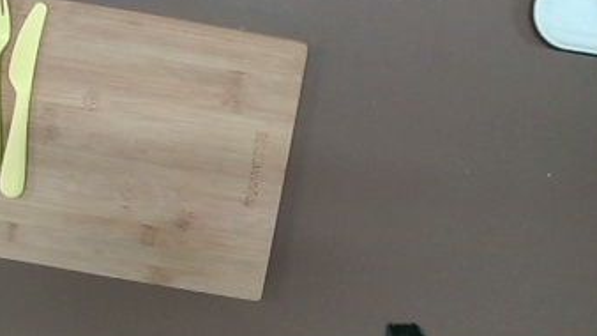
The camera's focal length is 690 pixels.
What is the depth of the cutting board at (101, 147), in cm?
62.4
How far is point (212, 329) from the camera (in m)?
0.634
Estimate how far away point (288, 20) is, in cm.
60.9
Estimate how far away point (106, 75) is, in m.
0.599
